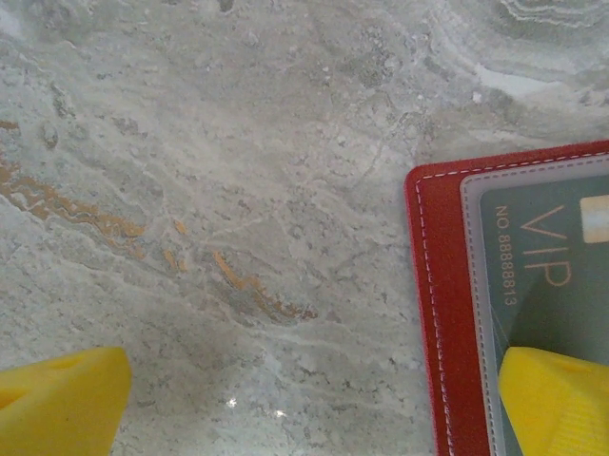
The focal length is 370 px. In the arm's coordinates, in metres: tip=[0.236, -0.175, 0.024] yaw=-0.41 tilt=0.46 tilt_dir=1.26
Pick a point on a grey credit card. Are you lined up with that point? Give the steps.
Grey credit card: pixel (538, 218)
Where the gripper would land: (316, 354)
Offset right in the image: about 0.055 m
Offset up in the image: about 0.037 m
Image right, in the arm's axes = (cos(yaw), sin(yaw)) = (cos(-0.41), sin(-0.41)) = (0.917, -0.399)
Image up, in the arm's axes = (-sin(yaw), cos(yaw)) = (0.399, 0.917)
Move = offset right * image right + offset up * image up = 0.055 * (0.917, -0.399) + 0.037 * (0.399, 0.917) = (0.065, 0.012) m
New position = tip + move = (0.236, -0.175) + (0.065, 0.012) = (0.301, -0.163) m
Distance to move = sqrt(0.065^2 + 0.012^2) = 0.066 m
Lined up (within 0.02 m)? 0.066 >= 0.02, so no
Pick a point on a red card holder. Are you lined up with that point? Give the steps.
Red card holder: pixel (432, 187)
Where the gripper would land: (316, 354)
Offset right in the image: about 0.030 m
Offset up in the image: about 0.045 m
Image right, in the arm's axes = (cos(yaw), sin(yaw)) = (cos(-0.41), sin(-0.41)) = (0.917, -0.399)
Image up, in the arm's axes = (-sin(yaw), cos(yaw)) = (0.399, 0.917)
Move = offset right * image right + offset up * image up = 0.030 * (0.917, -0.399) + 0.045 * (0.399, 0.917) = (0.045, 0.029) m
New position = tip + move = (0.236, -0.175) + (0.045, 0.029) = (0.281, -0.146) m
Distance to move = sqrt(0.045^2 + 0.029^2) = 0.054 m
Lined up (within 0.02 m)? 0.054 >= 0.02, so no
